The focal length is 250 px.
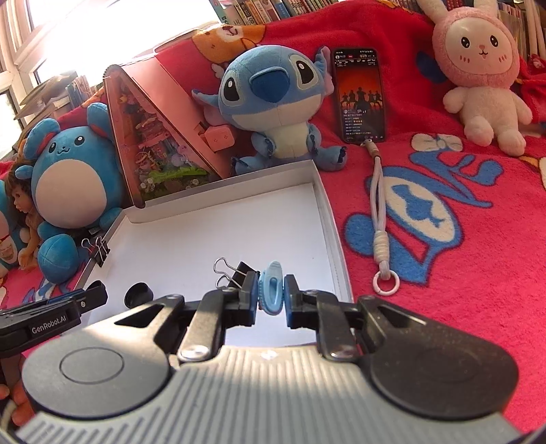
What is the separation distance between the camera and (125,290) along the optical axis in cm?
26.5

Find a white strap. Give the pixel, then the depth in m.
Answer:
[381, 219], 0.235 m

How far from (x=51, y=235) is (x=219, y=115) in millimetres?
382

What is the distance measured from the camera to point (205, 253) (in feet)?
0.921

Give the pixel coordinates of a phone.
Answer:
[362,96]

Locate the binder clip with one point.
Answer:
[239,273]

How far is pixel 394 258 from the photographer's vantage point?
21.0cm

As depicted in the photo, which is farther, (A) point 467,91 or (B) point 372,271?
(A) point 467,91

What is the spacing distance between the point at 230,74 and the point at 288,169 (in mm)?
150

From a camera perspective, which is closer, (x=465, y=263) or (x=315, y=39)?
(x=465, y=263)

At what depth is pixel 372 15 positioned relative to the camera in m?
0.296

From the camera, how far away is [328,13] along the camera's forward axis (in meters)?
0.326

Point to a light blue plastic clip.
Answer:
(271, 289)

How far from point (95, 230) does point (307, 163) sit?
40.0cm

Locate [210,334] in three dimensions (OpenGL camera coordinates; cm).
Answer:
(-1.7, -3.3, -6.5)

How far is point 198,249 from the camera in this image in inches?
11.41

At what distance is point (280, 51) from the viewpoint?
0.922 ft

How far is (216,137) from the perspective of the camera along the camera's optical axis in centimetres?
36.0

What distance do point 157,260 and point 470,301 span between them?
1.100ft

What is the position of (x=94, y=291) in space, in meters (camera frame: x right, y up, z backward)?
(-0.159, -0.067, -0.184)
